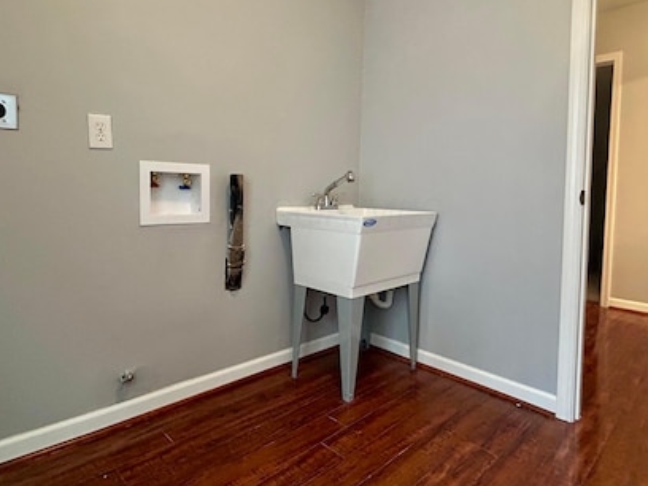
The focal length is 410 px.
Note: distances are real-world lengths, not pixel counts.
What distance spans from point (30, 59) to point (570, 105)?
194 centimetres

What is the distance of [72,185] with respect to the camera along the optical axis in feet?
4.68

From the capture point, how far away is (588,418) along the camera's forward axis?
1685 mm

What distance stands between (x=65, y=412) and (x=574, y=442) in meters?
1.84

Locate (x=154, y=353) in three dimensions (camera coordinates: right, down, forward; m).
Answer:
(-0.68, 0.44, 1.71)

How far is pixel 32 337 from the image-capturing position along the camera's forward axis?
1.42 meters

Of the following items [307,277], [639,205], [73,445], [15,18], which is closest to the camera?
[15,18]

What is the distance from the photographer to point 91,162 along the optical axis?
4.78 feet

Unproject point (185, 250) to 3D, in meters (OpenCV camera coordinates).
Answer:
(-0.58, 0.02, 1.74)

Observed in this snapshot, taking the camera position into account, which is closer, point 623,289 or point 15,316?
point 15,316

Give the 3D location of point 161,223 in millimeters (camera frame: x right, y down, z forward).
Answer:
(-654, -89, 1660)

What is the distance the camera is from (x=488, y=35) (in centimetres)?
177

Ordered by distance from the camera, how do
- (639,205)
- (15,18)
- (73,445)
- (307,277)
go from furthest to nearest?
(639,205), (307,277), (73,445), (15,18)

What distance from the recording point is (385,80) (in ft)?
7.20

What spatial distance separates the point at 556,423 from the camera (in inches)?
64.9

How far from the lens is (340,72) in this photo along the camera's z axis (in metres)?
2.19

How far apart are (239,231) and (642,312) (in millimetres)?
3215

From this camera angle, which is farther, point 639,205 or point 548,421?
point 639,205

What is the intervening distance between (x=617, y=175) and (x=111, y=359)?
367 centimetres

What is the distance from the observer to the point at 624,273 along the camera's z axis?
3.20m

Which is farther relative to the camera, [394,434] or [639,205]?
[639,205]

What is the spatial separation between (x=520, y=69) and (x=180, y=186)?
155 cm

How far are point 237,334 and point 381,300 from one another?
773mm
